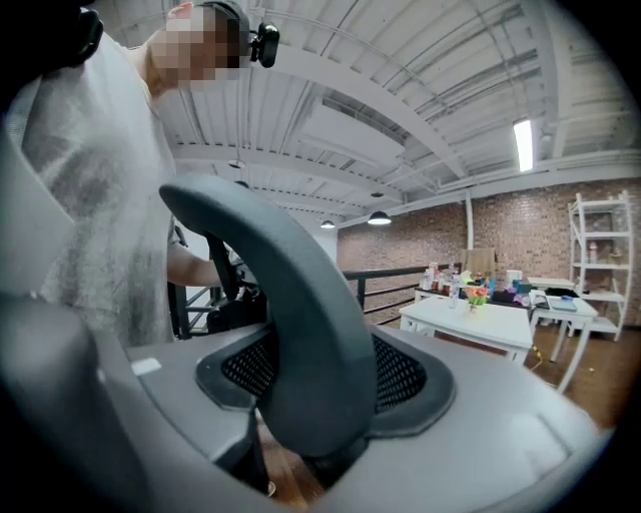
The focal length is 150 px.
Check: point <195, 239> nearer than 8 m to camera? Return a boolean. -> True
Camera-wise, point <370, 286> or point <397, 216>, which is closer? -> Point <397, 216>.
I'd like to know how much farther point <365, 258> is than point <412, 239> from where the camera is. -> 1.69 m.
From where this photo was taken, how far away is point <336, 234>? -> 6.78 m.
